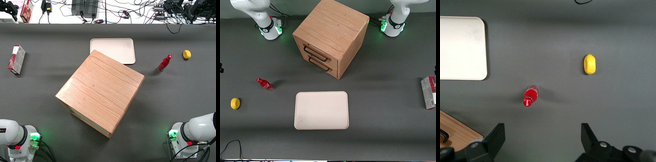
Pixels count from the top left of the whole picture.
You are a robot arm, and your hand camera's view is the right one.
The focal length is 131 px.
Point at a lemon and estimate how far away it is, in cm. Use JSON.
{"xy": [589, 63], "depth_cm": 54.4}
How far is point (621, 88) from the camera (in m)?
0.612
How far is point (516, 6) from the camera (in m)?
0.549
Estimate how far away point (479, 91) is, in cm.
60.6
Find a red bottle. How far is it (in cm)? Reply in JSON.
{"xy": [531, 96], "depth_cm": 45.4}
